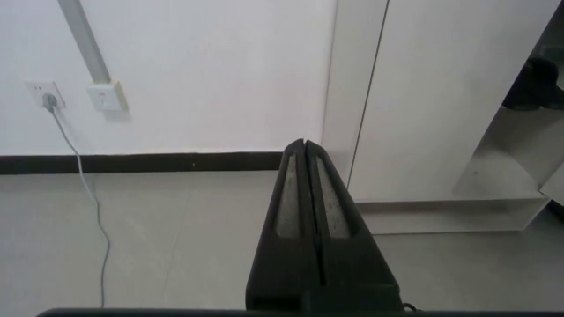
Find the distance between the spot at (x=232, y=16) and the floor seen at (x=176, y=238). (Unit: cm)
around 60.2 cm
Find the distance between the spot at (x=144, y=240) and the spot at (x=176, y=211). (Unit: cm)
around 11.8 cm
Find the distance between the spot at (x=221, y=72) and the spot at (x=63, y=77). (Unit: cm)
around 41.7 cm
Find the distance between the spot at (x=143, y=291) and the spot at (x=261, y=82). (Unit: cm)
around 61.6 cm
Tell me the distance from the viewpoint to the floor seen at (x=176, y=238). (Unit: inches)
around 31.3 in
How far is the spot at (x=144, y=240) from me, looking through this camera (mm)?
around 785 mm
